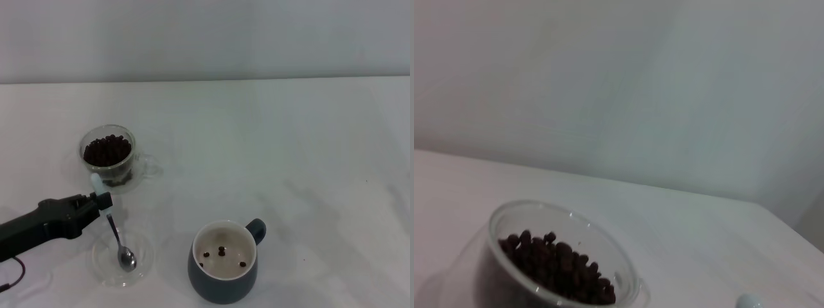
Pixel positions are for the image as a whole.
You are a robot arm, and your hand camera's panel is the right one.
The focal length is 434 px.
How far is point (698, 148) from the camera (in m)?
0.69
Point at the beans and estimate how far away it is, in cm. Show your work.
Position in the image: (557, 266)
Opposite edges: (510, 234), (612, 304)
Size in pixels = √((612 − 510)² + (304 − 234)²) = 124 px
True size ≈ 6.9 cm
Distance = focal length × true size ÷ size in pixels = 434 × 6.9 ÷ 124 = 24.2 cm
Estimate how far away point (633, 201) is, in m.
0.57
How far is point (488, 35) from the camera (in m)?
0.39
